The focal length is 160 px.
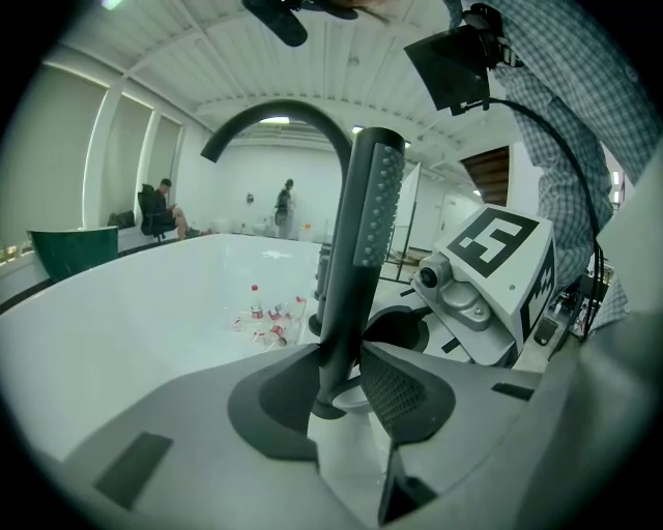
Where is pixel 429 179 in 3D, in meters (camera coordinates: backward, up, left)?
(-4.221, 2.740, -2.960)

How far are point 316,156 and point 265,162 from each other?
1421 mm

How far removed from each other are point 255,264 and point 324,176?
153.96 inches

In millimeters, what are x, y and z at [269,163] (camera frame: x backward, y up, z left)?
(-3710, 2837, 1839)

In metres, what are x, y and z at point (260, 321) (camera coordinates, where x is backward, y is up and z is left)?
(-0.833, -0.327, 0.441)

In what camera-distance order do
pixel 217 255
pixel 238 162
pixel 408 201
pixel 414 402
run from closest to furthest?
pixel 414 402 → pixel 217 255 → pixel 408 201 → pixel 238 162

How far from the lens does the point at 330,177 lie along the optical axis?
13.159 feet

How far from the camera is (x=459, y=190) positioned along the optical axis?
4391mm

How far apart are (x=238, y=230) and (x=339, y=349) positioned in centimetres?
513.6

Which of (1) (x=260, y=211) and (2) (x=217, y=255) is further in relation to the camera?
(1) (x=260, y=211)

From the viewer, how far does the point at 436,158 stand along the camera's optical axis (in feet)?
10.66

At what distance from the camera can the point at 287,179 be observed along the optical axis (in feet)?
12.86

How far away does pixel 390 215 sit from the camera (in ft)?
0.26

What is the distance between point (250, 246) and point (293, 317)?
0.54 metres

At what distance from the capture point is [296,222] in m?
4.33

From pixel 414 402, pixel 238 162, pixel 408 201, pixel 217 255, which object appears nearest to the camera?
pixel 414 402

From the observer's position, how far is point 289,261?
985mm

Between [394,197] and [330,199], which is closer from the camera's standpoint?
[394,197]

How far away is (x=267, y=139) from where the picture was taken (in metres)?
3.19

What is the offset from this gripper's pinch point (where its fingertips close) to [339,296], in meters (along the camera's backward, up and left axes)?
(0.017, 0.035, 0.006)

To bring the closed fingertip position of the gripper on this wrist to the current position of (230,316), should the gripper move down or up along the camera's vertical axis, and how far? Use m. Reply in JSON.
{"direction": "down", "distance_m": 0.248}

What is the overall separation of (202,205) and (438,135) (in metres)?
5.92

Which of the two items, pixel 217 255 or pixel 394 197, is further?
pixel 217 255

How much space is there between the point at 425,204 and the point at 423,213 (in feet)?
1.02

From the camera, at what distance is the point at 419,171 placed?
5.903 ft

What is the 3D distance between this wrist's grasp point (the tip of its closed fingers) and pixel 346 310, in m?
0.03

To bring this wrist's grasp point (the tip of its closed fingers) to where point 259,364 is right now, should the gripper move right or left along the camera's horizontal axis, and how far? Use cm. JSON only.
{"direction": "left", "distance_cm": 5.2}
